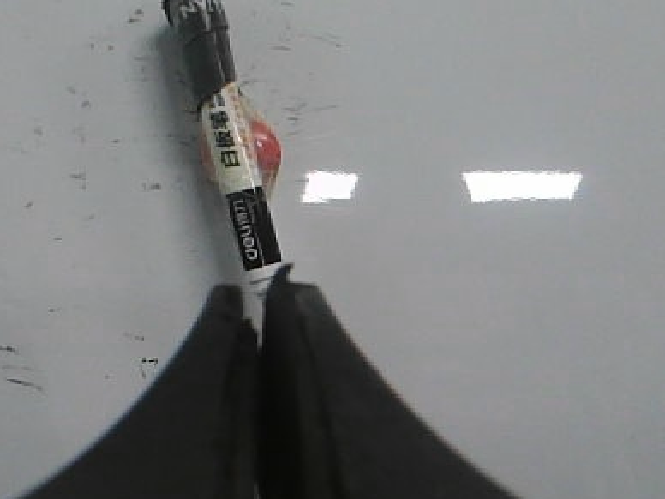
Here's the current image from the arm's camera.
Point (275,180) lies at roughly 12.7 inches from the camera.
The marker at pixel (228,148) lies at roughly 11.7 inches from the camera.
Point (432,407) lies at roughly 13.0 inches from the camera.
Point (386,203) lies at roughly 12.9 inches from the camera.
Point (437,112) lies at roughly 13.0 inches from the camera.
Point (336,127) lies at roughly 12.8 inches from the camera.
